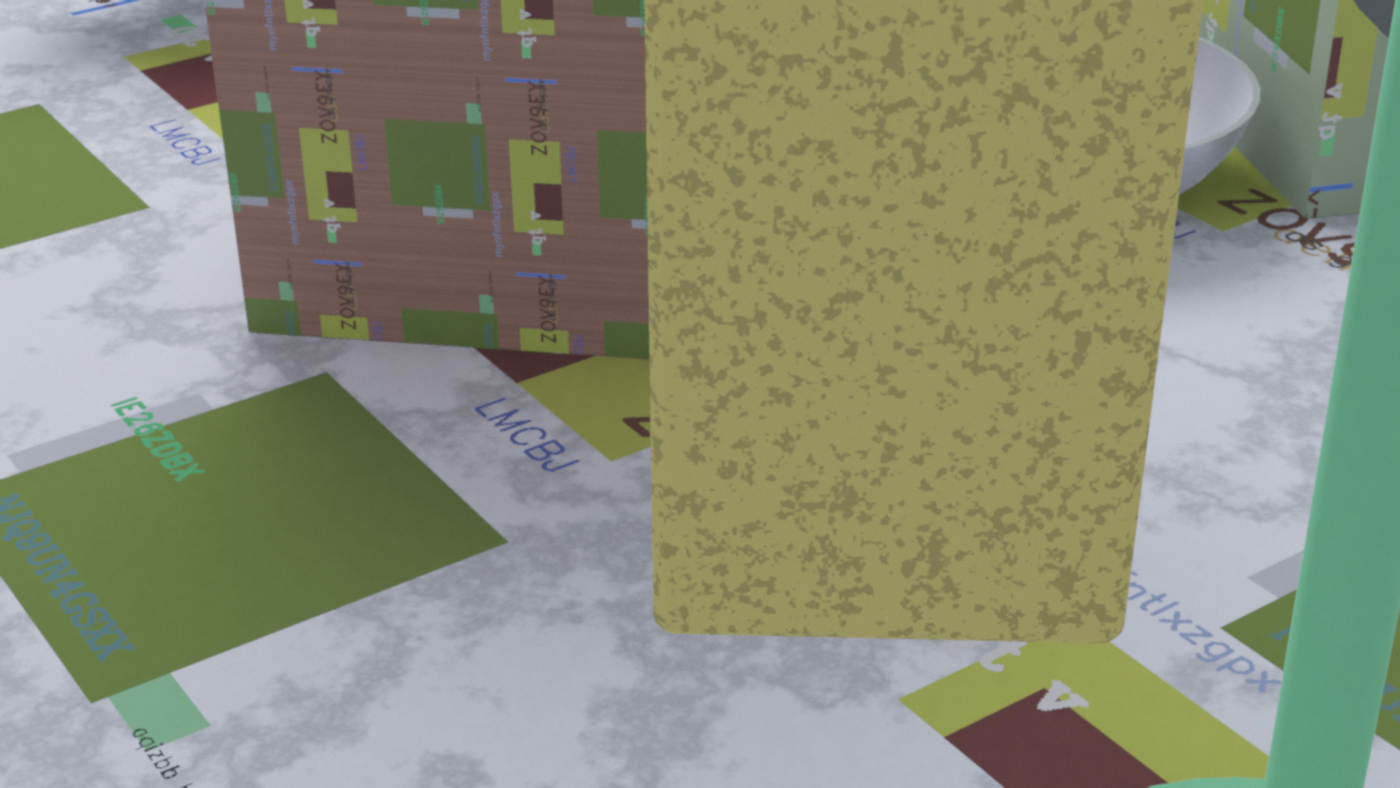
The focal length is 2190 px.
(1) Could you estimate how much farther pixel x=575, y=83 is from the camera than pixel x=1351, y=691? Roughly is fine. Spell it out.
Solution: twenty-eight centimetres
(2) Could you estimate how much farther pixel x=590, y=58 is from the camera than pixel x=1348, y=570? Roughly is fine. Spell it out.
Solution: twenty-nine centimetres
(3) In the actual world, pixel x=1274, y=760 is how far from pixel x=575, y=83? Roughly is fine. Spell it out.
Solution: thirty-six centimetres
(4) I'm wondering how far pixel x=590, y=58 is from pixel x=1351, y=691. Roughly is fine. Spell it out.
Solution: thirty-seven centimetres
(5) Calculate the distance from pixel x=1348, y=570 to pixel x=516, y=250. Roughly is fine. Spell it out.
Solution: forty centimetres
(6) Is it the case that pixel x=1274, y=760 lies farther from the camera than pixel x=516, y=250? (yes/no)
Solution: no
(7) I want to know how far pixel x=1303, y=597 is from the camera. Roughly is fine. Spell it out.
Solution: forty-eight centimetres
